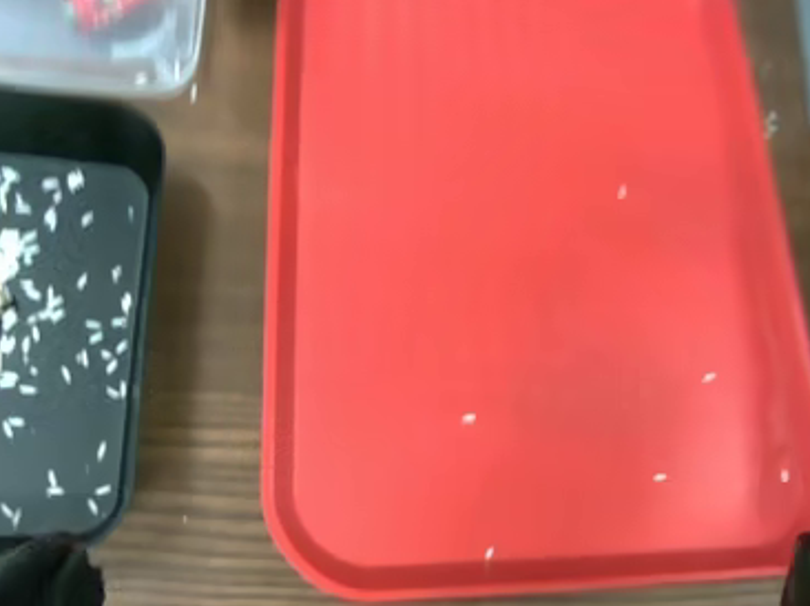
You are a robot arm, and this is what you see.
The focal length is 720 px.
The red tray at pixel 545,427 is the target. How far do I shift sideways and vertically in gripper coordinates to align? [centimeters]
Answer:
Right by 5.1 cm, then down by 13.2 cm.
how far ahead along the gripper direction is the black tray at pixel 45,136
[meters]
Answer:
0.246 m.
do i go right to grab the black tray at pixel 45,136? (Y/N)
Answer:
N.
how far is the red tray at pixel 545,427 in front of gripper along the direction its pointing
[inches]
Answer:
8.8 in.
